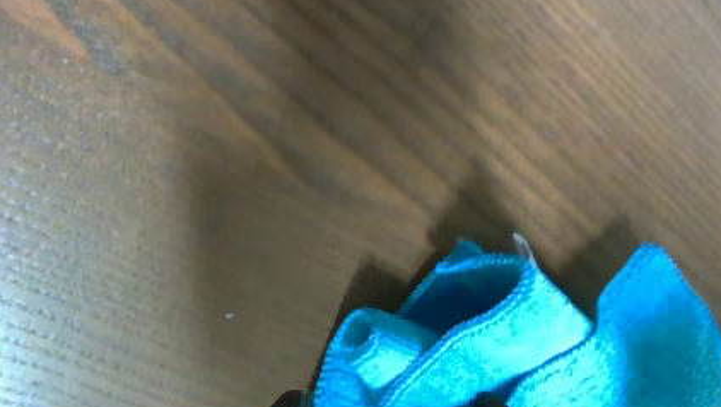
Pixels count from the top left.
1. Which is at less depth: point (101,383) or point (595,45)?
Point (101,383)
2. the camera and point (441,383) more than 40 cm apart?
No
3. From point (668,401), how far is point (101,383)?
20.4 cm
